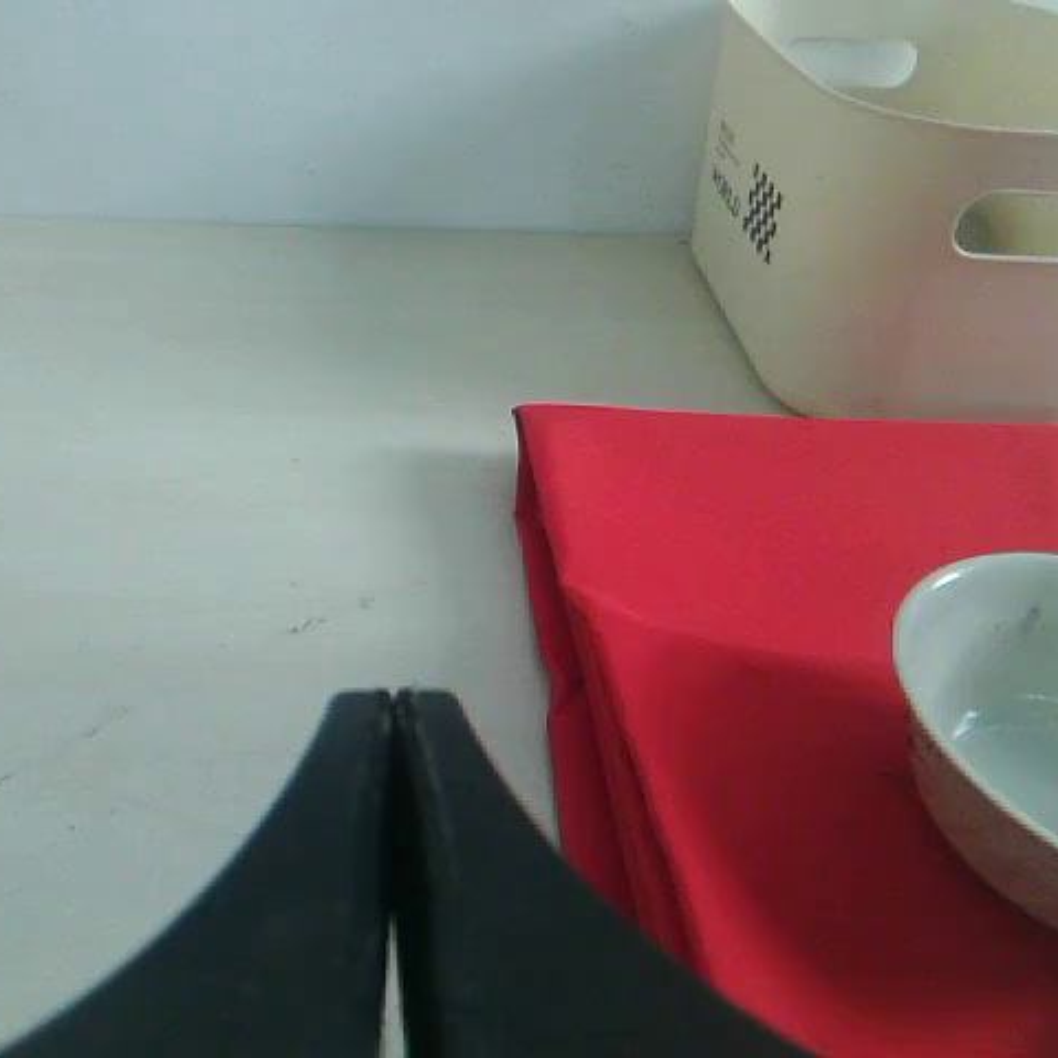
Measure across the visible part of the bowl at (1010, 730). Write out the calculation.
True span ~ 8.9 cm
Edges: (995, 554), (995, 887)
Span in pixels = 887 - 554 = 333 px
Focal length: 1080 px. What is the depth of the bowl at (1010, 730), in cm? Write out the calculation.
Distance from the camera = focal length * true span / span in pixels = 1080 * 8.9 / 333 = 28.9 cm
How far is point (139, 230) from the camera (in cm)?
62.9
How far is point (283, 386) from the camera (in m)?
0.492
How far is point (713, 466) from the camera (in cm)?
39.4
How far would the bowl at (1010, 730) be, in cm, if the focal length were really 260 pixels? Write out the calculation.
Distance from the camera = focal length * true span / span in pixels = 260 * 8.9 / 333 = 6.9 cm
